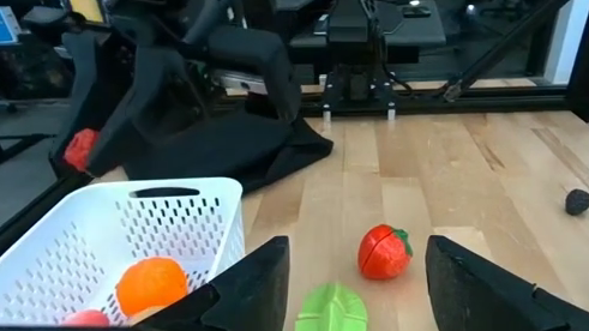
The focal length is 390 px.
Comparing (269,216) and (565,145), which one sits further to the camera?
(565,145)

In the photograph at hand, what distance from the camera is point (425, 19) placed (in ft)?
3.39

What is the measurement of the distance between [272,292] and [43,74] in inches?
163.03

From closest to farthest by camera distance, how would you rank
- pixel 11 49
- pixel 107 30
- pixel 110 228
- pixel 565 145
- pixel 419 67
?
pixel 107 30 < pixel 110 228 < pixel 565 145 < pixel 419 67 < pixel 11 49

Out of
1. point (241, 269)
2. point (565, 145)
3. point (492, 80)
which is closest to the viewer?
point (241, 269)

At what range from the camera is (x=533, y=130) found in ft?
1.85

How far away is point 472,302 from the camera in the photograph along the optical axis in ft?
0.25

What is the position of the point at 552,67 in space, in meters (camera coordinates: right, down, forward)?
(2.128, -0.810, 3.067)

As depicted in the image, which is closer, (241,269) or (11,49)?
(241,269)

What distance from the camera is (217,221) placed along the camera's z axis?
0.35m

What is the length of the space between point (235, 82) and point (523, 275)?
28.4cm

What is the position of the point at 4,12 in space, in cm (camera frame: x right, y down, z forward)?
(-129.7, -68.3, 187.6)

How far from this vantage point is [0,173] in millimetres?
2506

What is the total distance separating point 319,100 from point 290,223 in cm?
33.3

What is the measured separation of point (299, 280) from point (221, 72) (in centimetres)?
19.3

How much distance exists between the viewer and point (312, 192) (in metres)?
0.46

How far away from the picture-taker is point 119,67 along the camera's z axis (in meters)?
0.25

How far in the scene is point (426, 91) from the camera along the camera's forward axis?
672mm

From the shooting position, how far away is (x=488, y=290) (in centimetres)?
6.8

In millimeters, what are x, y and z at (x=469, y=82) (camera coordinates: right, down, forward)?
(289, -138, 626)

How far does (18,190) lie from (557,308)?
9.038 feet

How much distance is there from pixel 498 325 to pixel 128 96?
212 mm

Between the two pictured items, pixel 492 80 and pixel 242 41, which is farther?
pixel 492 80
